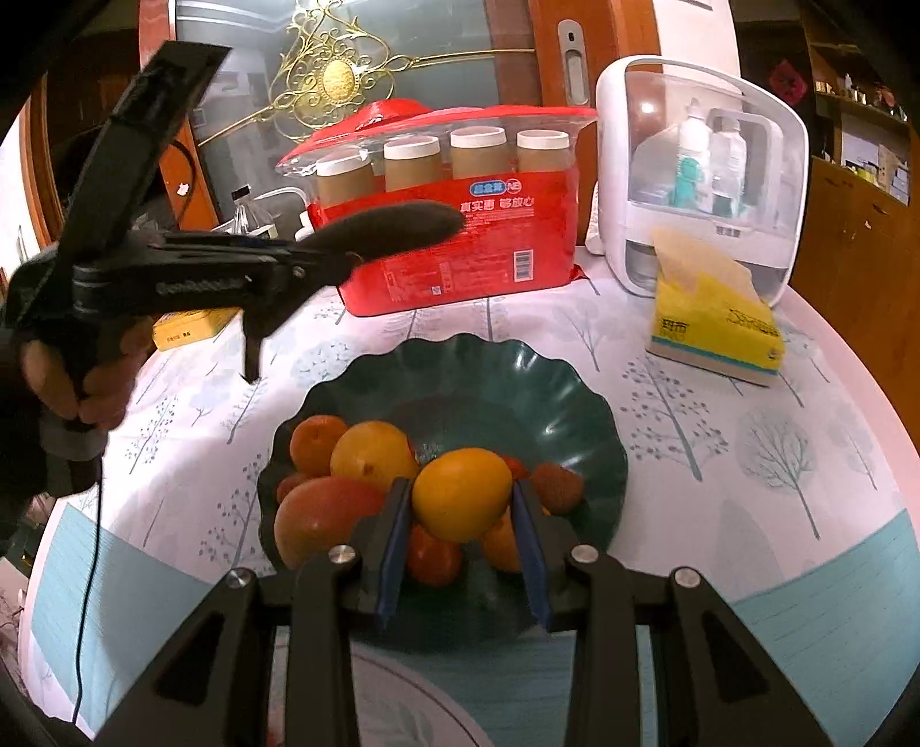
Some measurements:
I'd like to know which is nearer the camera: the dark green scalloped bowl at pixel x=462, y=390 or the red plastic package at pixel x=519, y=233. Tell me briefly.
The dark green scalloped bowl, by the look of it.
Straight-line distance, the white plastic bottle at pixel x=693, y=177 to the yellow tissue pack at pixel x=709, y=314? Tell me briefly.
About 22.1 cm, straight-line.
